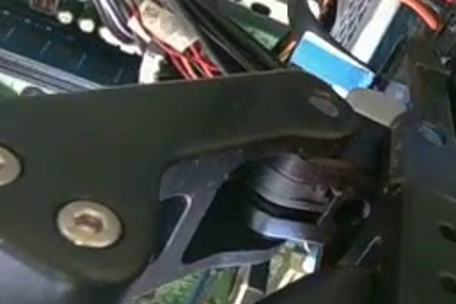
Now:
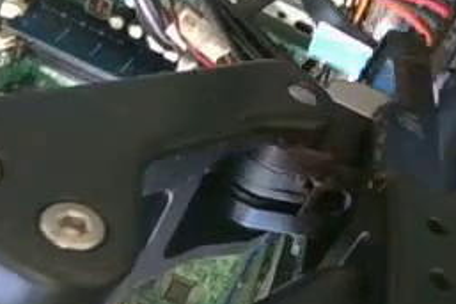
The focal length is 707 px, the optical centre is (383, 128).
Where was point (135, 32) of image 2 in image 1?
[87, 26]
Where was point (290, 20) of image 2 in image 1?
[246, 3]
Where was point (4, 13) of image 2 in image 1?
out of view
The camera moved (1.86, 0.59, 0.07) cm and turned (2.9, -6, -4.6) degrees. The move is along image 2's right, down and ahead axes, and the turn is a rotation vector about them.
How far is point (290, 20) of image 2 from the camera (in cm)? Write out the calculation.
Match in image 1: (246, 3)
Lens distortion: small
Corrected for the turn = (246, 3) rotated by (-2.9, 6, 4.6) degrees = (331, 34)
Shift in x = 331 - 290 = 41 px
Pixels from centre = 331 - 383 = -52 px
Depth = (focal length * move right - pixels from centre * move ahead) / shift = (707 * 1.86 - (-52) * 0.07) / 41 = (1315.02 - (-3.64)) / 41 = 1318.66 / 41 = 32.2 cm
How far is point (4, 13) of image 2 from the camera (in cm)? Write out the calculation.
Match in image 1: out of view, so can't triangulate
Depth by eye ~ 30.1 cm
